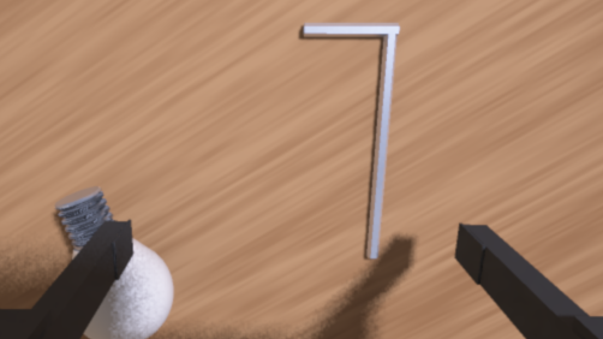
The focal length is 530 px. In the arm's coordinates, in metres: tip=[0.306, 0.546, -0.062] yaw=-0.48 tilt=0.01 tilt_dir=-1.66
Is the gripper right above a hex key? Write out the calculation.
Hex key: pixel (383, 106)
Going straight down, the gripper lands at: (289, 208)
Offset right in the picture: about 0.032 m
Offset up in the picture: about 0.039 m
Picture right, in the arm's axes = (cos(yaw), sin(yaw)) = (cos(-0.48), sin(-0.48)) = (0.887, -0.462)
Picture up, in the arm's axes = (-sin(yaw), cos(yaw)) = (0.462, 0.887)
Move = offset right * picture right + offset up * picture up = 0.032 * (0.887, -0.462) + 0.039 * (0.462, 0.887) = (0.046, 0.020) m
Target = tip + move = (0.306, 0.546) + (0.046, 0.020) = (0.352, 0.566) m
Length of the move = sqrt(0.046^2 + 0.020^2) = 0.050 m
Lined up (within 0.02 m)? 0.050 >= 0.02, so no
